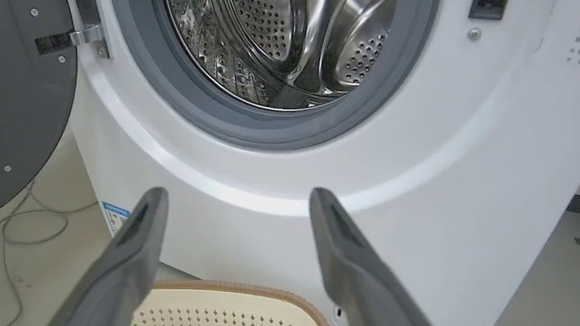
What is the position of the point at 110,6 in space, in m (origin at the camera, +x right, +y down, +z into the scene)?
(-0.213, -0.188, 0.402)

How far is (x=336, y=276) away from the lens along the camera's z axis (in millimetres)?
88

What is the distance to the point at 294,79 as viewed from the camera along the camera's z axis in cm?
77.5

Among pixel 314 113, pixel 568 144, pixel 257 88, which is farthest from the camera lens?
pixel 257 88

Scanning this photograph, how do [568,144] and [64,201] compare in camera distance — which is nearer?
[568,144]

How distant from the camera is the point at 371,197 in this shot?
391 mm

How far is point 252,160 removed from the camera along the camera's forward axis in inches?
17.21

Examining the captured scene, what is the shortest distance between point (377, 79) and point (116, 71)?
32.8cm

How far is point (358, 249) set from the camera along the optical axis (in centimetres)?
8.7

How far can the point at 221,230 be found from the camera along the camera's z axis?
19.70 inches

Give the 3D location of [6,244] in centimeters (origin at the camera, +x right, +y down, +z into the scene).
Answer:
(-62.5, 18.0, 69.1)

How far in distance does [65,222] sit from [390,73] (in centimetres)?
77.4

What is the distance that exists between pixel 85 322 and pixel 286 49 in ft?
2.41

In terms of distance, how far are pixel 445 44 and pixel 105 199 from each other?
0.55 metres

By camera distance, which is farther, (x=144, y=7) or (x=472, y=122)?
(x=144, y=7)

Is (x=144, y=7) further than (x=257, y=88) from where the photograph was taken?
No

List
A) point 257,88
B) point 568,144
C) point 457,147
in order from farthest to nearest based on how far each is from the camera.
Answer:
point 257,88 > point 457,147 > point 568,144

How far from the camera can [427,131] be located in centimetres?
34.6

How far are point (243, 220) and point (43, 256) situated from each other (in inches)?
20.19

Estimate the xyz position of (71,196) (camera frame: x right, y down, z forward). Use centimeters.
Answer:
(-56.1, 8.6, 84.0)

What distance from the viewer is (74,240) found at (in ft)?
2.33

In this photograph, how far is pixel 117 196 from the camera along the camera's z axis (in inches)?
22.24

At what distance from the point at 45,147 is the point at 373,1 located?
569mm
